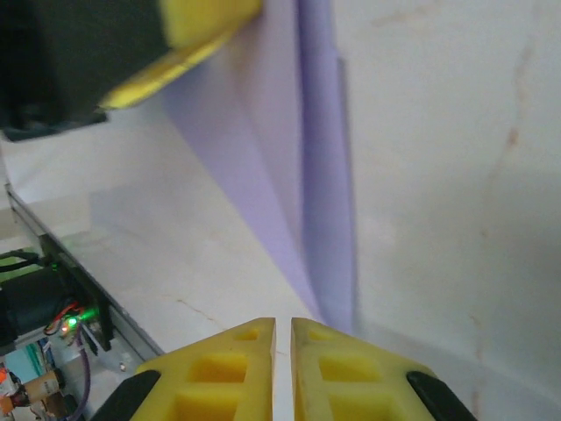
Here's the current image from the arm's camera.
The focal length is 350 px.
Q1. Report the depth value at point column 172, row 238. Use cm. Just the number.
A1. 20

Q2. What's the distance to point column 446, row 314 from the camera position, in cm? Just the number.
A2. 10

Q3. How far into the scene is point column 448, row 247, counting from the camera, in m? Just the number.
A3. 0.09

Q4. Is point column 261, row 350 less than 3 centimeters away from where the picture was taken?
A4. no

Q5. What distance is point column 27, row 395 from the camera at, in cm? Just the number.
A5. 65

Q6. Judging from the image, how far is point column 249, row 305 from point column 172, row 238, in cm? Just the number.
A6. 7

